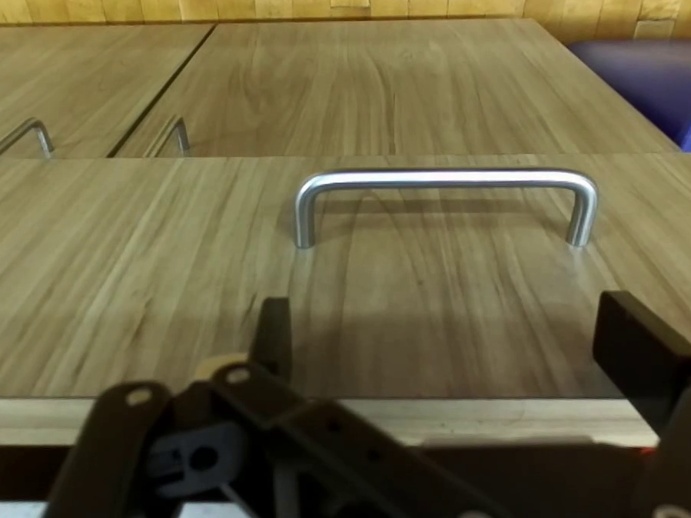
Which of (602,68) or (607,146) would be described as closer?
(607,146)

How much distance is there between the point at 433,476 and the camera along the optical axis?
0.08m

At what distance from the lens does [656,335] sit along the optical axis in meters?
0.13

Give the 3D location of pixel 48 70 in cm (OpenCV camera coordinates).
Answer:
(-31.9, -20.3, 60.0)

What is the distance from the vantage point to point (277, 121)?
1.624 feet

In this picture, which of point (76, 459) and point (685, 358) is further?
point (685, 358)

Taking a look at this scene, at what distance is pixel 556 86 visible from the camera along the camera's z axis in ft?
1.82

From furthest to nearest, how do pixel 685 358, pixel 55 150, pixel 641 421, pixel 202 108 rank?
pixel 202 108 > pixel 55 150 > pixel 641 421 > pixel 685 358

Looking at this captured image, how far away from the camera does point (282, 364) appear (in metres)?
0.13

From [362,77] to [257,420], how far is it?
534 mm

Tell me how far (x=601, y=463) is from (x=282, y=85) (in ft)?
1.74

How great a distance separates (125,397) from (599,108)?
1.670ft

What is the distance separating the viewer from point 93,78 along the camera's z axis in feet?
1.90

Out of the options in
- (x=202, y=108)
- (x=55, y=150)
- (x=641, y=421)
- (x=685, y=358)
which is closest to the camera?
(x=685, y=358)

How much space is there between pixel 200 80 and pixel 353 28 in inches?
10.41

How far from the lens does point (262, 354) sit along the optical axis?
12.7cm

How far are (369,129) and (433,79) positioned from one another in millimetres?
142

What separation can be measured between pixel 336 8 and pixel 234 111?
452mm

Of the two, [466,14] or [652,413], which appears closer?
[652,413]

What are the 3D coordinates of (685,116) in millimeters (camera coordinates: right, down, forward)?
(277, -117, 467)

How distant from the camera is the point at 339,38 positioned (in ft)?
2.33

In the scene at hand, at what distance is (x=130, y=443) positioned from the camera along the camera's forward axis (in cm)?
9.4

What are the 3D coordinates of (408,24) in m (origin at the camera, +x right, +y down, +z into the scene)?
(0.085, -0.317, 0.766)
